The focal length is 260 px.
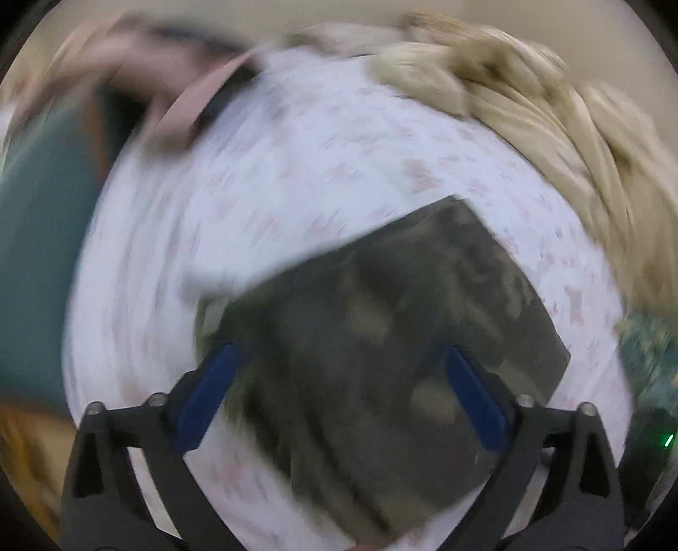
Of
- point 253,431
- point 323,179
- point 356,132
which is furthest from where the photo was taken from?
point 356,132

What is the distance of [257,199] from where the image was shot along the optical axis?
12.29 inches

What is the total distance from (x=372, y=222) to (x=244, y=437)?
10.40 inches

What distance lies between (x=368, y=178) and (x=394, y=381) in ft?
0.857

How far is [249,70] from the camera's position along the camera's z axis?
503 mm

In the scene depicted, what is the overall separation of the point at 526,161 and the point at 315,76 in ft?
1.855

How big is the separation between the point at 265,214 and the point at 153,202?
18.2cm

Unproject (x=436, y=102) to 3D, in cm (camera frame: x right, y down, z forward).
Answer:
(23.6, -41.5, 50.9)

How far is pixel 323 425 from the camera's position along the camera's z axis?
18.7 centimetres

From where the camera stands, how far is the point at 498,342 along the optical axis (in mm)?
225

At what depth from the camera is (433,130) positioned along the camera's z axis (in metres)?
0.433

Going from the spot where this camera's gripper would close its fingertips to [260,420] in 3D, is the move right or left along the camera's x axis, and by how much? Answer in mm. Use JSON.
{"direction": "left", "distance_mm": 65}

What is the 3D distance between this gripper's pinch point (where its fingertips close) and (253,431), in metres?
0.133

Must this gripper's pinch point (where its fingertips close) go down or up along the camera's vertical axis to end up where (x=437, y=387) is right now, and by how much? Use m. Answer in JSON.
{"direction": "down", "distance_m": 0.067}

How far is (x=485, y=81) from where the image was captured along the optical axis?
0.507 metres

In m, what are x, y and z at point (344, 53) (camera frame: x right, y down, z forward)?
(0.018, -0.788, 0.694)

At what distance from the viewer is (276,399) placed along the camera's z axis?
0.196m

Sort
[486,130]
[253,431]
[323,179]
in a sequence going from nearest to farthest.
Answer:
[253,431], [323,179], [486,130]

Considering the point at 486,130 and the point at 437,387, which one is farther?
the point at 486,130

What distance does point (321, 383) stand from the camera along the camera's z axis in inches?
7.97

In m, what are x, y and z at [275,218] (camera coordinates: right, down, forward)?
(-0.075, -0.064, 0.298)

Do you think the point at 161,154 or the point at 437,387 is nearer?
the point at 437,387

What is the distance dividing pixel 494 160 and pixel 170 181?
568 mm

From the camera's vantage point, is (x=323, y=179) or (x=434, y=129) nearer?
(x=323, y=179)

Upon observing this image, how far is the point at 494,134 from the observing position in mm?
468

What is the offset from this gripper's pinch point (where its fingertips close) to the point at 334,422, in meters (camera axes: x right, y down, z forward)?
(-0.004, 0.086, 0.058)

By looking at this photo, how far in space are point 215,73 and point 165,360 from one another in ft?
1.664
